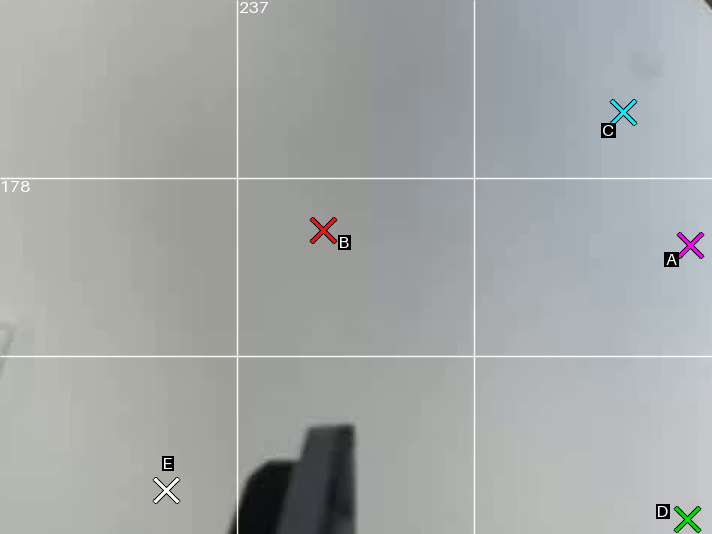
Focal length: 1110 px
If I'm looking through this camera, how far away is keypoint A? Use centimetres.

55.4 centimeters

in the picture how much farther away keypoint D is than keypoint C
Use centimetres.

9.8 centimeters

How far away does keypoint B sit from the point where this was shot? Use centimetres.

54.7 centimeters

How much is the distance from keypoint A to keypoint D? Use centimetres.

17.5 centimeters

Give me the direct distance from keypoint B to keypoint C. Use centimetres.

15.5 centimeters

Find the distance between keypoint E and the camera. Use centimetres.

60.7 centimeters

